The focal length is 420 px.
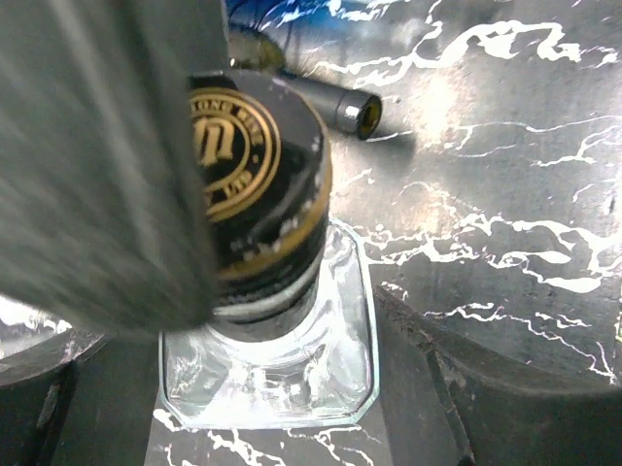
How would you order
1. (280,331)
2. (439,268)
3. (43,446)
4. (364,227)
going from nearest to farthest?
(43,446), (280,331), (439,268), (364,227)

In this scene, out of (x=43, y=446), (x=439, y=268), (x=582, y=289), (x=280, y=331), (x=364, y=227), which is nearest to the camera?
(x=43, y=446)

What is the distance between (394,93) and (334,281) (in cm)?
22.6

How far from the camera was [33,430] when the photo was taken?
0.060 m

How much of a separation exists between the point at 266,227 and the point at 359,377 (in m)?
0.073

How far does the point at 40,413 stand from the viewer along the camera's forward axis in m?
0.061

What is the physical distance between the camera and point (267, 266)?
0.214 feet

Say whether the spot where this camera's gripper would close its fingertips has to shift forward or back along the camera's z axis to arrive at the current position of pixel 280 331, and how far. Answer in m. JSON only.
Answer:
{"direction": "back", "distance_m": 0.046}

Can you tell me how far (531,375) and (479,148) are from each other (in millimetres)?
240

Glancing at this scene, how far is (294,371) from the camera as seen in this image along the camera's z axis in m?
0.115

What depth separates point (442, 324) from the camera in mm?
296

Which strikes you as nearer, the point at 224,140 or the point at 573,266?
the point at 224,140

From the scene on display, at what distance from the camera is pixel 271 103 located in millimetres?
69

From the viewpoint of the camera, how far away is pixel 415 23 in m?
0.305

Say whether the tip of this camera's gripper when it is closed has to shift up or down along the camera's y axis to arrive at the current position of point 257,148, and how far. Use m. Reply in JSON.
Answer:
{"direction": "up", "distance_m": 0.032}

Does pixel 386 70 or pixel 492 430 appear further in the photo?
pixel 386 70

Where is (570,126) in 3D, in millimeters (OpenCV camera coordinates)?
(155, -64, 265)

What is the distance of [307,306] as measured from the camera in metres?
0.104

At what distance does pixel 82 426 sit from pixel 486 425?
0.071 m

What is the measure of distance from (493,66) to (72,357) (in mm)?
296

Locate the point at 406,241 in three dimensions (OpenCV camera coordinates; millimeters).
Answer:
(67, 6, 307)

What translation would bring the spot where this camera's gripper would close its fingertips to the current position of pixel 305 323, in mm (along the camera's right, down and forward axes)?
(14, 6, -33)

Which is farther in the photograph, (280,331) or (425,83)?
(425,83)

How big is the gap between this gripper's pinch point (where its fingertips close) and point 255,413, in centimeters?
4.6

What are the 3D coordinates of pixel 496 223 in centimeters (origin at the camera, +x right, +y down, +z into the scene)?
(11.9, -0.6, 28.2)

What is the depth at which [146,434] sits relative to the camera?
11.6cm

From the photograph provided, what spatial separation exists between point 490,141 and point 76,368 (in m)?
0.278
